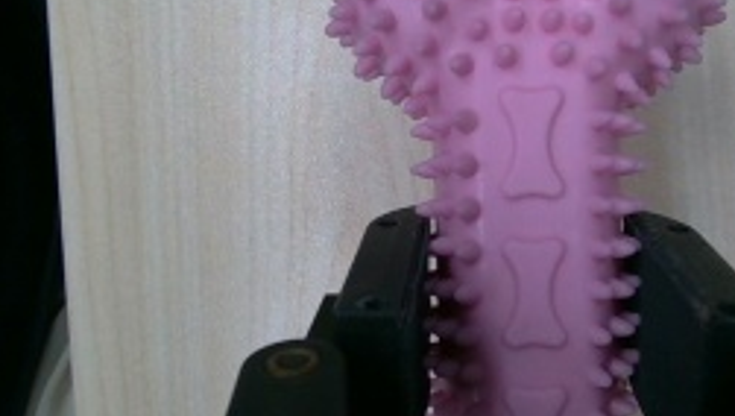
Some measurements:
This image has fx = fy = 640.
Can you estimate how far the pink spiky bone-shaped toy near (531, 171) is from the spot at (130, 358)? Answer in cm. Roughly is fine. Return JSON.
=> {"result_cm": 11}
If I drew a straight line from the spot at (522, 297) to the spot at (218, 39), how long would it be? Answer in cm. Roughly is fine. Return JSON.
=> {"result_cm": 10}
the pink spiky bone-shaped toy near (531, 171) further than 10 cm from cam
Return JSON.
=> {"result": false}
